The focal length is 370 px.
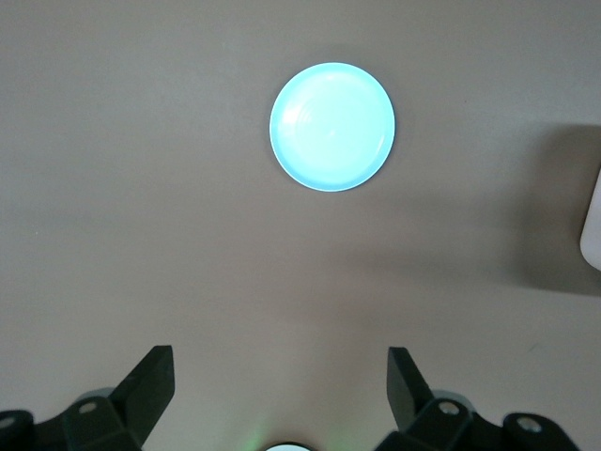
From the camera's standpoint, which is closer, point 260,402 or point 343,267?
point 343,267

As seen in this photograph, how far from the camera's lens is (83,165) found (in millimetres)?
603

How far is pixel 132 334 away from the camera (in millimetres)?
669

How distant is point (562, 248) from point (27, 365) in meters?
0.984

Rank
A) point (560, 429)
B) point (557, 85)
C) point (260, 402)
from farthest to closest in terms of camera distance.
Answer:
point (260, 402) > point (557, 85) > point (560, 429)

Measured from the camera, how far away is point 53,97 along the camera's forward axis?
22.89 inches

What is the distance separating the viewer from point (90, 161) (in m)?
0.600

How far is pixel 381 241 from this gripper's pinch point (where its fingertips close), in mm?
450

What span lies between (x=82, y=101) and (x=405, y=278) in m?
0.597

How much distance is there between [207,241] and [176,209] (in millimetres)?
75

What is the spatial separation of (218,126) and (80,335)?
474mm

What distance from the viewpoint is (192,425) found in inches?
27.69

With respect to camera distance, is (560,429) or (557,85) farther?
(557,85)

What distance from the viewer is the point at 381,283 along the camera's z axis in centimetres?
60.6

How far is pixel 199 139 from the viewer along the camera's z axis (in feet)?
1.895

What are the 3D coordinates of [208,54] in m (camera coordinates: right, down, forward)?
(-0.143, -0.264, 0.548)

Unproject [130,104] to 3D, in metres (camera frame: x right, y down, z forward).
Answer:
(-0.275, -0.198, 0.574)

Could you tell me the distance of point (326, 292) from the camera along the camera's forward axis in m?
0.618

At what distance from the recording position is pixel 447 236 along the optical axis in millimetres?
579

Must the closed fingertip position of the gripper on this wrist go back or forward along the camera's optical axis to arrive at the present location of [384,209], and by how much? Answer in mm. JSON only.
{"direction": "forward", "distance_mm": 414}

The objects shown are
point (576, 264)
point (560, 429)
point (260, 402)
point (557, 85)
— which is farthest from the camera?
point (260, 402)

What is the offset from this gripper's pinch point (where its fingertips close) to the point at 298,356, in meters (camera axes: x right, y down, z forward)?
(0.001, 0.165, 0.485)

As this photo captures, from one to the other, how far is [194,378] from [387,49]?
0.649 meters

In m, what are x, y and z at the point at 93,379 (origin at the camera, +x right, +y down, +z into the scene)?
(-0.407, 0.290, 0.698)

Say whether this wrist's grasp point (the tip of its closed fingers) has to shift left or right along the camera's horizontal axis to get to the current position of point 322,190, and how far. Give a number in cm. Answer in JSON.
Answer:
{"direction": "right", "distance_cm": 4.0}

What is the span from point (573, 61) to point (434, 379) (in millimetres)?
538

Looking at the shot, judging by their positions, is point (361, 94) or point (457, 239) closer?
point (361, 94)
